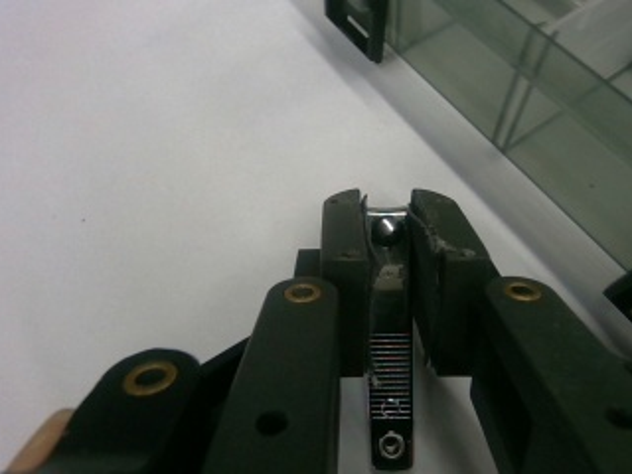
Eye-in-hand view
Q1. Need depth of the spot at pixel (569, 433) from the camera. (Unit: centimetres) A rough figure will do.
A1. 4cm

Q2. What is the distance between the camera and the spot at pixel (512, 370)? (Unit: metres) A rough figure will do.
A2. 0.06m

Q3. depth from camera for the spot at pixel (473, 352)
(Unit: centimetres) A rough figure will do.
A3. 8cm

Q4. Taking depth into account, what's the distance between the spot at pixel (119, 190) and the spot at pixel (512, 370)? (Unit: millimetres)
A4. 118mm

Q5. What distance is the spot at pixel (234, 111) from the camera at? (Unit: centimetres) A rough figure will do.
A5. 14cm

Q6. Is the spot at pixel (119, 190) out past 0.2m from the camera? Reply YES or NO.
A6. NO

